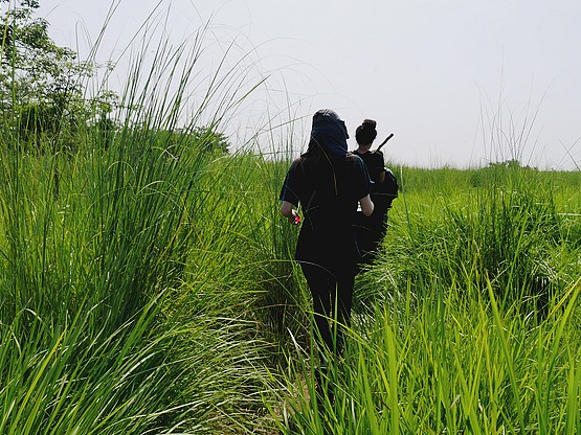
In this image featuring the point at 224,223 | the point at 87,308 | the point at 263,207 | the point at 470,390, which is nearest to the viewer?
the point at 470,390

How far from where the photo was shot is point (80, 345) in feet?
4.93

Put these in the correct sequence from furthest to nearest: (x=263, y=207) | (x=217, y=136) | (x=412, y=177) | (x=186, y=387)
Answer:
1. (x=412, y=177)
2. (x=263, y=207)
3. (x=217, y=136)
4. (x=186, y=387)

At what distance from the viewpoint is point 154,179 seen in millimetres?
1884

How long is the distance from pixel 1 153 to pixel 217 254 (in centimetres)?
118

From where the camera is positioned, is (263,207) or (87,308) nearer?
(87,308)

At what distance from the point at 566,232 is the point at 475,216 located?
97 centimetres

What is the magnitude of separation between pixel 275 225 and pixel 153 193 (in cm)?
142

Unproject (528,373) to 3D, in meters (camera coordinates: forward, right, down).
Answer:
(1.36, 0.67, 0.44)

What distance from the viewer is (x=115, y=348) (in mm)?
1528

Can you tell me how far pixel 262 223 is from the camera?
10.4ft

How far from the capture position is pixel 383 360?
146cm

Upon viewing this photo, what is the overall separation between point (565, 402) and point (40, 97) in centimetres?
201

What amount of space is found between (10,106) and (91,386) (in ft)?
3.25

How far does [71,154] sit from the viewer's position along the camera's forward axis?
215cm

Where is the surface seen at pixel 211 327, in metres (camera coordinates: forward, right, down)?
(2.45, -0.40, 0.56)

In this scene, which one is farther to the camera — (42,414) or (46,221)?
(46,221)

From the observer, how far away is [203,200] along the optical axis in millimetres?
2406

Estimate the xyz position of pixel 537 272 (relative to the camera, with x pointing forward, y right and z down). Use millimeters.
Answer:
(2988, 1532, 341)

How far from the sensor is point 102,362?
148cm

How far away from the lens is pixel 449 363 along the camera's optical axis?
4.72 feet

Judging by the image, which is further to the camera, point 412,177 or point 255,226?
point 412,177

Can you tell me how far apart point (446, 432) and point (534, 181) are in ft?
11.3
